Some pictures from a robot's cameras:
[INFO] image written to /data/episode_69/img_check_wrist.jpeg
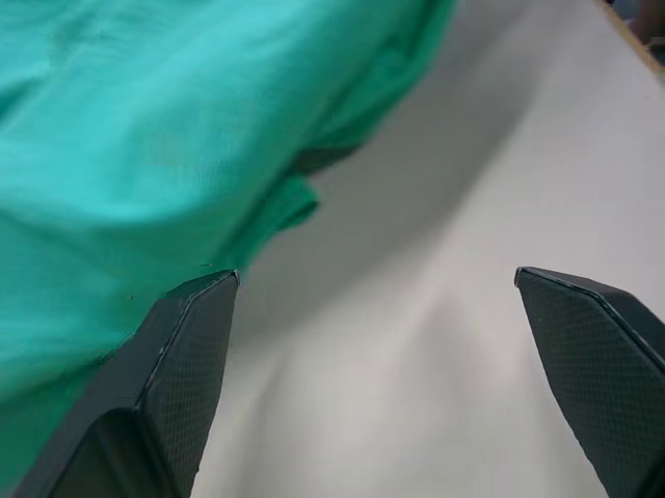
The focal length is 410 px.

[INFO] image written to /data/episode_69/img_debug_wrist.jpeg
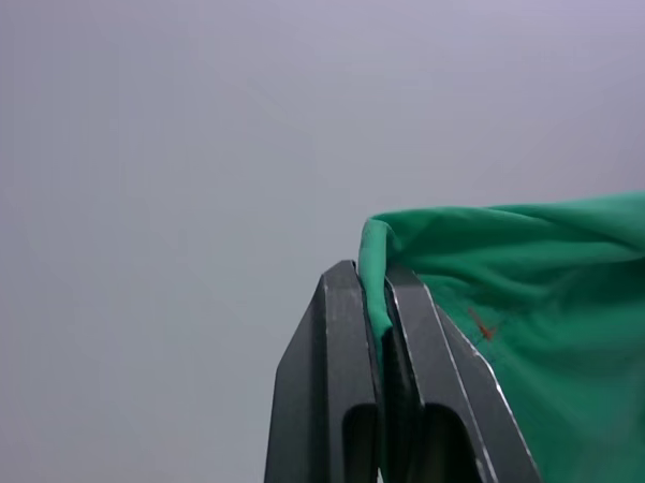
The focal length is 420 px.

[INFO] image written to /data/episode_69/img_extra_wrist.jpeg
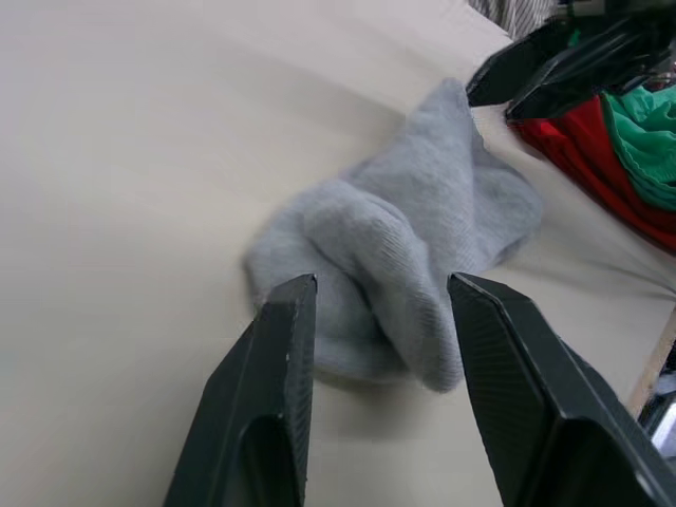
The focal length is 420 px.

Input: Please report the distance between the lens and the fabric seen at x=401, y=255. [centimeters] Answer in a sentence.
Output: The camera sees the fabric seen at x=401, y=255 at a depth of 10.4 cm.
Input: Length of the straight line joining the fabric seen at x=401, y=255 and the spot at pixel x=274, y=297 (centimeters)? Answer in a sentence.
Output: The straight-line distance between the fabric seen at x=401, y=255 and the spot at pixel x=274, y=297 is 3.9 cm.
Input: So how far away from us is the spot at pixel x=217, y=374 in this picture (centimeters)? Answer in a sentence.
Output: The distance between the lens and the spot at pixel x=217, y=374 is 6.6 cm.
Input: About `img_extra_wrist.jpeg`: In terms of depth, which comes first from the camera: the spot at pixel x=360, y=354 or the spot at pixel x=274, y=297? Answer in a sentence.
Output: Between the spot at pixel x=360, y=354 and the spot at pixel x=274, y=297, the one closer to the camera is the spot at pixel x=274, y=297.
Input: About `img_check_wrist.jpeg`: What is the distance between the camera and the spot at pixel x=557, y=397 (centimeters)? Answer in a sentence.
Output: The camera sees the spot at pixel x=557, y=397 at a depth of 8.4 cm.
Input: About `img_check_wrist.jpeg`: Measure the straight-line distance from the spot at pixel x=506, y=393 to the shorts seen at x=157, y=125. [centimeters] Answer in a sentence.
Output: The real-world distance between the spot at pixel x=506, y=393 and the shorts seen at x=157, y=125 is approximately 12.4 cm.
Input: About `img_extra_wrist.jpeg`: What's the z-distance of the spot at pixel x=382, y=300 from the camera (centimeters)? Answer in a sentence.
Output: As far as I can tell, the spot at pixel x=382, y=300 is 10.9 cm from the camera.
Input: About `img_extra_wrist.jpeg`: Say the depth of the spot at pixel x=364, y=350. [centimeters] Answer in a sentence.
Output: The camera sees the spot at pixel x=364, y=350 at a depth of 11.0 cm.
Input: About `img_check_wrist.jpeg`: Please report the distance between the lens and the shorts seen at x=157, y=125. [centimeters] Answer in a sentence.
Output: Along the camera's viewing axis, the shorts seen at x=157, y=125 are 10.7 cm out.
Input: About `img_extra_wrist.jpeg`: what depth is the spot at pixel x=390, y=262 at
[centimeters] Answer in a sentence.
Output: As far as I can tell, the spot at pixel x=390, y=262 is 10.5 cm from the camera.
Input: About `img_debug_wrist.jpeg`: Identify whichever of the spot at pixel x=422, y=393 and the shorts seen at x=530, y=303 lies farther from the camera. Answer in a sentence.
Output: Looking at the spot at pixel x=422, y=393 and the shorts seen at x=530, y=303, the one further back is the shorts seen at x=530, y=303.
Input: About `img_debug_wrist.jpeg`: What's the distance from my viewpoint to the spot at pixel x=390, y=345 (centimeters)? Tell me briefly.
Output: The spot at pixel x=390, y=345 sits 7.1 cm from the camera.
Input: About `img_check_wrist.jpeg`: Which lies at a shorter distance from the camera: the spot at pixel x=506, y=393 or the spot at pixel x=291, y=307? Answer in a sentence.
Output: Between the spot at pixel x=291, y=307 and the spot at pixel x=506, y=393, the nearer to the camera turns out to be the spot at pixel x=506, y=393.
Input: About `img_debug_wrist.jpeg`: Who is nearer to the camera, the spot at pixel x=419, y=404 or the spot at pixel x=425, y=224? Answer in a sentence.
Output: In the comparison between the spot at pixel x=419, y=404 and the spot at pixel x=425, y=224, the closer to the camera is the spot at pixel x=419, y=404.
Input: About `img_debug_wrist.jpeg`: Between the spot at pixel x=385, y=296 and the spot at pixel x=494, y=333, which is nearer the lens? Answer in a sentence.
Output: Of the spot at pixel x=494, y=333 and the spot at pixel x=385, y=296, the shallower in depth is the spot at pixel x=385, y=296.
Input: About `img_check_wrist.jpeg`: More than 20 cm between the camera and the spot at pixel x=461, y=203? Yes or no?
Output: no
